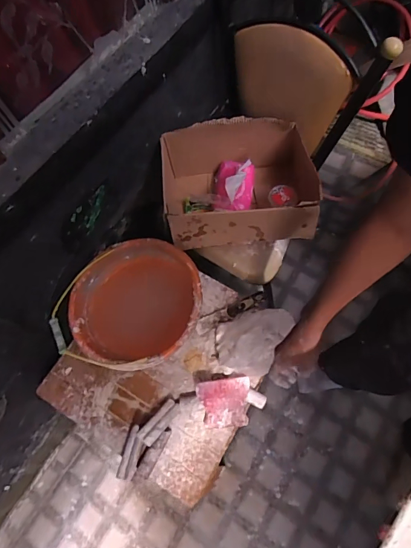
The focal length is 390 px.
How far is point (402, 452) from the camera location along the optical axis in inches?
46.29

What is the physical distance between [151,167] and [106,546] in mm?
1081

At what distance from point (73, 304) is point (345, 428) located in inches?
36.10

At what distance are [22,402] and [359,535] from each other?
975 mm

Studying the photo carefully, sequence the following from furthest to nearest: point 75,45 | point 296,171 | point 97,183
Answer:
point 296,171 > point 97,183 > point 75,45

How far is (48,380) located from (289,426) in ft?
2.441

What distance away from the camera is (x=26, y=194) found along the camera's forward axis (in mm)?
651

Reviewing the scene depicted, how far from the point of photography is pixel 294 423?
1.289 meters

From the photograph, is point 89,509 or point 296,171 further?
point 89,509

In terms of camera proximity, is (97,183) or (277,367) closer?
(277,367)

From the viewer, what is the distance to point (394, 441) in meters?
1.194

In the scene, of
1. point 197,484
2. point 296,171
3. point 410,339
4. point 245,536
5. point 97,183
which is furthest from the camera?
point 245,536

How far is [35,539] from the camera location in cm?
127.2

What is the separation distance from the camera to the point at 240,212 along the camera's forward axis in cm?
83.5

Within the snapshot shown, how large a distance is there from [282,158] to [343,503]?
100.8 cm

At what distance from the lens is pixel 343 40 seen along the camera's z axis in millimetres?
1073

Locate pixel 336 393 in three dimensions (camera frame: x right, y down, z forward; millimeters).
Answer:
(433, 377, 1294)

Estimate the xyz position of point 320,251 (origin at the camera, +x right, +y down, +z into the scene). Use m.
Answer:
(0.440, -0.095, 1.429)

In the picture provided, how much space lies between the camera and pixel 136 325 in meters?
0.923

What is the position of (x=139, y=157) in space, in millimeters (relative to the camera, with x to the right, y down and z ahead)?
(-152, -278, 889)

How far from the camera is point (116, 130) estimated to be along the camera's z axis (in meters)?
0.760

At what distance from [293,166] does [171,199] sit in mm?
338

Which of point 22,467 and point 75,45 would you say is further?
point 22,467
